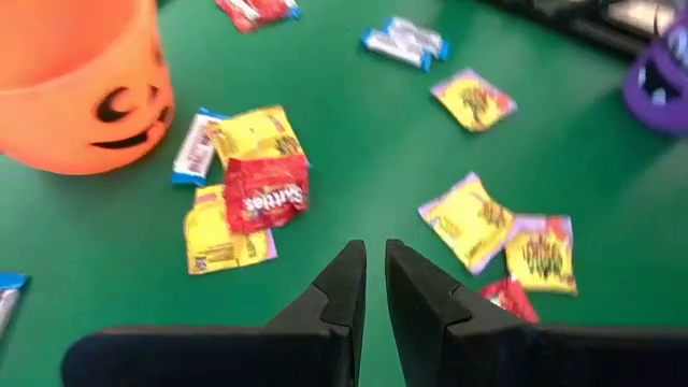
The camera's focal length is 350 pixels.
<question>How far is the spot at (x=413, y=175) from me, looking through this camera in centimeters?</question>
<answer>37.7 centimeters</answer>
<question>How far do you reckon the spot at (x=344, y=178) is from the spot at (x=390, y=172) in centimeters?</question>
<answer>5.1 centimeters</answer>
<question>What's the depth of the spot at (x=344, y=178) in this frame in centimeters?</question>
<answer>36.3 centimeters</answer>
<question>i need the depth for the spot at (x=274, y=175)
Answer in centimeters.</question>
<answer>33.7 centimeters</answer>
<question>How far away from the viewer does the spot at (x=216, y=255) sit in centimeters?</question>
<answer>30.5 centimeters</answer>
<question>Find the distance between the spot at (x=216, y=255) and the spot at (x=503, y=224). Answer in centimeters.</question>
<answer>27.5 centimeters</answer>
